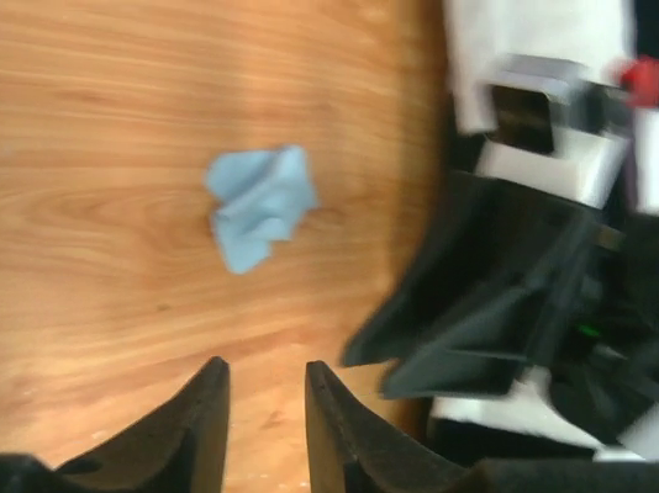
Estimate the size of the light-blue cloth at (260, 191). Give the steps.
True size ≈ 7.8 cm
Endpoints: (255, 150), (270, 253)
Size in the image = √((270 - 255)² + (253 - 150)²) = 104 px
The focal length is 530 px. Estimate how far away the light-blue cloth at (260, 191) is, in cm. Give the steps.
Depth = focal length · true size / size in the image = 530 · 7.8 / 104 = 39.8 cm
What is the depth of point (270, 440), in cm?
42.4
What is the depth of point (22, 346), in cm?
29.9
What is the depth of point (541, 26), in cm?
44.7
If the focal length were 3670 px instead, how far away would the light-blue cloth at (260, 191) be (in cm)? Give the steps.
Depth = focal length · true size / size in the image = 3670 · 7.8 / 104 = 275.2 cm
